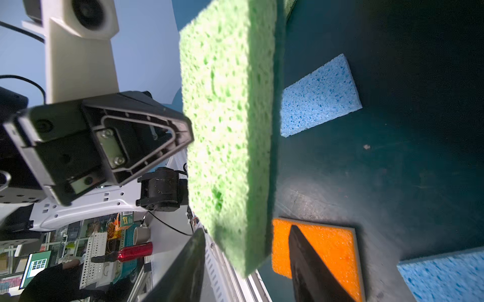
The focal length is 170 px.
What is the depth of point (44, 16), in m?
0.10
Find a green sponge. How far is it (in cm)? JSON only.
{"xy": [227, 41], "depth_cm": 7.6}
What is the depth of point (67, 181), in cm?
11.5
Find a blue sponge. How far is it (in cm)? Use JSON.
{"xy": [321, 98], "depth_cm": 24.8}
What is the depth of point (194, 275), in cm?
8.2
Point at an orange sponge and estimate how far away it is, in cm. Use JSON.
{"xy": [331, 240], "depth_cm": 20.2}
